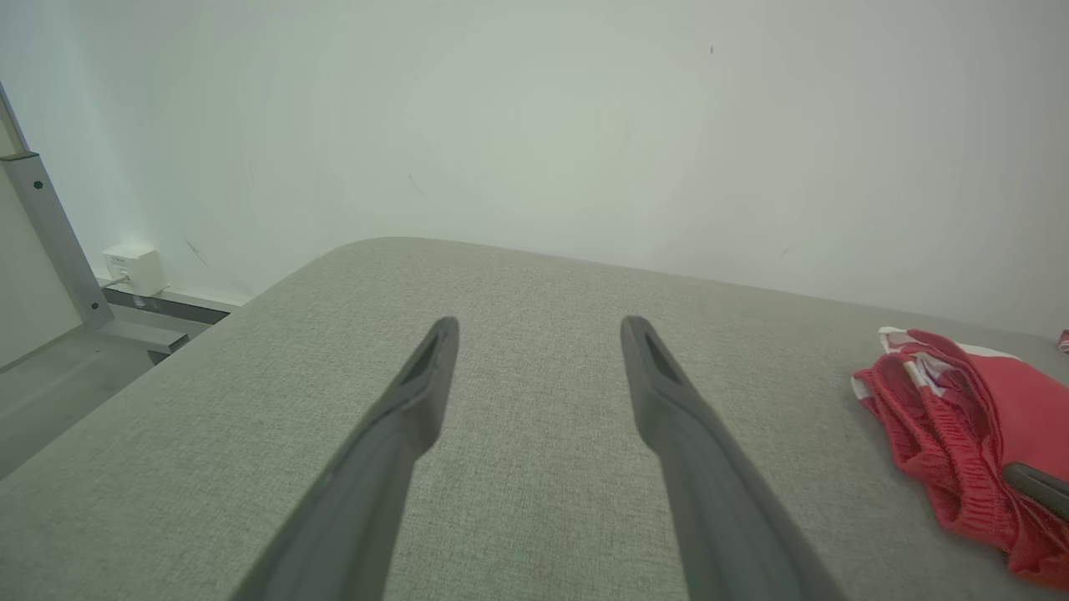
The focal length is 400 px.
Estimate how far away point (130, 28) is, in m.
0.586
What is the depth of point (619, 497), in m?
0.213
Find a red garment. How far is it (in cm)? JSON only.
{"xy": [970, 410], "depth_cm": 21.8}
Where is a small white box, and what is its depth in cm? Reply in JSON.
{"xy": [131, 257], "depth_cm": 74.7}
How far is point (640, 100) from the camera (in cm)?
54.2
